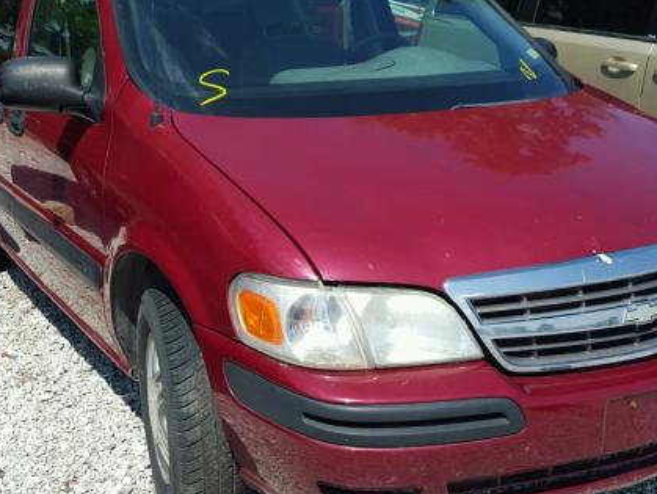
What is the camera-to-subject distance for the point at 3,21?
4353mm

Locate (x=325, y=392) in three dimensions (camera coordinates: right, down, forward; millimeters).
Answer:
(-7, 336, 2355)

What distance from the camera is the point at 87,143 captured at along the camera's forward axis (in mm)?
3314

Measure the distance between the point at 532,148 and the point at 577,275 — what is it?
2.04ft

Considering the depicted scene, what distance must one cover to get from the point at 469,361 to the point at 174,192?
931mm

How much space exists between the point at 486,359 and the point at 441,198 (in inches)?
17.9

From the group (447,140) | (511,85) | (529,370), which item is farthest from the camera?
(511,85)

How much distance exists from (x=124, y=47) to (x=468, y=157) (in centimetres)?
118

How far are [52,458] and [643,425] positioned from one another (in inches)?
79.5

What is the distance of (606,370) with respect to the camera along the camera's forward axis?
2487 millimetres

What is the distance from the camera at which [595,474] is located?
2.59 metres

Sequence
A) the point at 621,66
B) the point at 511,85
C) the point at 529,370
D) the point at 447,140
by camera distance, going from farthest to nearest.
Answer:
the point at 621,66 > the point at 511,85 > the point at 447,140 > the point at 529,370

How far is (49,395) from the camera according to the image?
4.00 meters

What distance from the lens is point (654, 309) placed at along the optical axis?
8.29ft

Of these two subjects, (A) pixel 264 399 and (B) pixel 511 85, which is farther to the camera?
(B) pixel 511 85

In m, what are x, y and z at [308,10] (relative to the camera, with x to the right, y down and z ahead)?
(-0.07, -0.83, 3.57)

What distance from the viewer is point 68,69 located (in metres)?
3.26

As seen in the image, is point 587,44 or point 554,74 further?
point 587,44

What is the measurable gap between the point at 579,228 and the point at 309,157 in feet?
2.46

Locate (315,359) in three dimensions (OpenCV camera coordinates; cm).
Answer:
(-3, 26, 239)

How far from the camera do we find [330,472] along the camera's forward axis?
2415mm

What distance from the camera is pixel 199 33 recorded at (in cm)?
333
